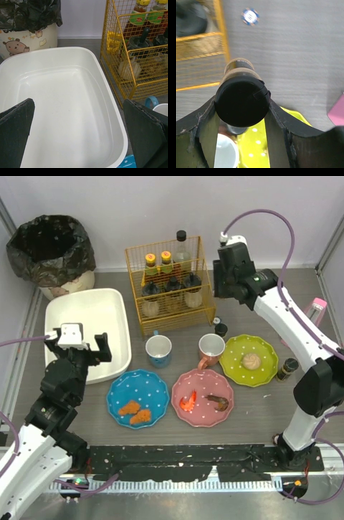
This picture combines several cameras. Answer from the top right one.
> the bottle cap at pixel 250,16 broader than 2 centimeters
Yes
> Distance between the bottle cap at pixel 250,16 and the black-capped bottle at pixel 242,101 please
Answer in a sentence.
The bottle cap at pixel 250,16 and the black-capped bottle at pixel 242,101 are 32.4 centimeters apart.
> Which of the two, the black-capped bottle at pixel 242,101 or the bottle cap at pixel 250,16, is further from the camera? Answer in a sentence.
Between the black-capped bottle at pixel 242,101 and the bottle cap at pixel 250,16, the greater distance from the camera belongs to the bottle cap.
